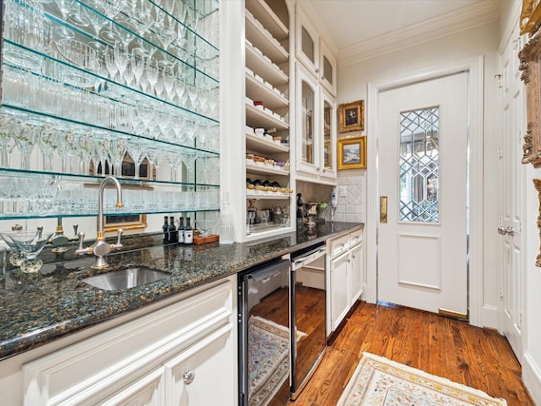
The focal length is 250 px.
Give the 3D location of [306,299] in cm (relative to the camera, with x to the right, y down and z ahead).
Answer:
(22, 60, 156)

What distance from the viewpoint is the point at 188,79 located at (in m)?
1.51

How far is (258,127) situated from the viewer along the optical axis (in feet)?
6.87

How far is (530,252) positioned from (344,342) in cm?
135

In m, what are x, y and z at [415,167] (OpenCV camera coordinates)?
(1.50, -0.37, 2.70)

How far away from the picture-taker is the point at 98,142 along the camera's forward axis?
1099 millimetres

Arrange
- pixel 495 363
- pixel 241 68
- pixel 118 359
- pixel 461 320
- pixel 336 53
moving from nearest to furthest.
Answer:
1. pixel 118 359
2. pixel 241 68
3. pixel 495 363
4. pixel 461 320
5. pixel 336 53

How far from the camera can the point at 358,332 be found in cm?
223

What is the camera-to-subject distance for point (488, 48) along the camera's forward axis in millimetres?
2394

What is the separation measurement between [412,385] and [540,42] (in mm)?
1981

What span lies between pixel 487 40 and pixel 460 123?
751 millimetres

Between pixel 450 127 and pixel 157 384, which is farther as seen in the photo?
pixel 450 127

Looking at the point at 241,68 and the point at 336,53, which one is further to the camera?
the point at 336,53

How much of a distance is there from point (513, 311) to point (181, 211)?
248 cm

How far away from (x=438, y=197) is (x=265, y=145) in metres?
1.89

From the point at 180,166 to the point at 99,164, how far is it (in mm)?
435

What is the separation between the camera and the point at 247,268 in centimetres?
111

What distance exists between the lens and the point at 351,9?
2.32 m

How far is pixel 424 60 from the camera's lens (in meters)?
2.67

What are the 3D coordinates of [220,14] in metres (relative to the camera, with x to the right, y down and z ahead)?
(-0.32, -1.17, 1.56)

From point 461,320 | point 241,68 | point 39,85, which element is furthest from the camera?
point 461,320

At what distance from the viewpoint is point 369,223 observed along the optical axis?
287 centimetres

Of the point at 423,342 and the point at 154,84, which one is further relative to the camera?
the point at 423,342
